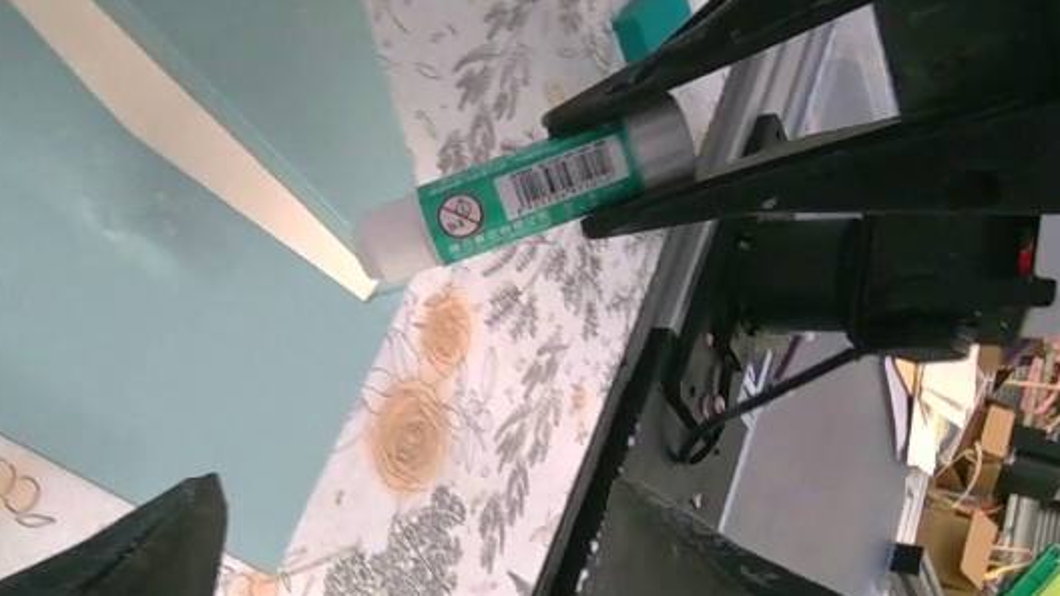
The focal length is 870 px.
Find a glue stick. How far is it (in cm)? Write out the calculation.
Pixel: (535, 189)
Edges: (357, 256), (689, 131)
Size in pixels = sqrt((689 - 357)^2 + (256 - 131)^2) = 355 px
Actual size ≈ 7.7 cm
Distance = focal length * actual size / size in pixels = 870 * 7.7 / 355 = 18.9 cm
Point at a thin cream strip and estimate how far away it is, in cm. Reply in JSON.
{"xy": [109, 61], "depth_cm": 22.0}
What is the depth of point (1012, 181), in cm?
13.8
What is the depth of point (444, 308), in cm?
32.3
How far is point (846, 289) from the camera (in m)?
0.441
